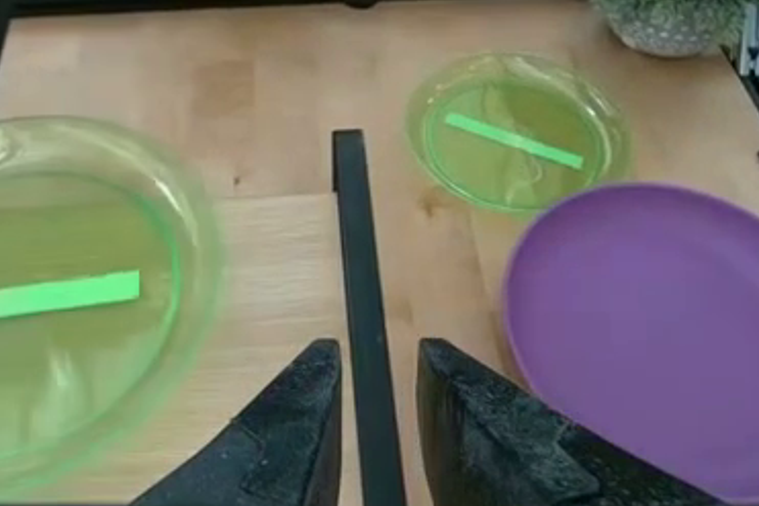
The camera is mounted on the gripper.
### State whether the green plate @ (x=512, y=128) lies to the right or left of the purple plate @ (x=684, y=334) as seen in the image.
Left.

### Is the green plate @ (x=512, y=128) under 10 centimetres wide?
No.

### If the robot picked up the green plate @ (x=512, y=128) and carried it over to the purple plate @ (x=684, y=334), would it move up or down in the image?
Down.

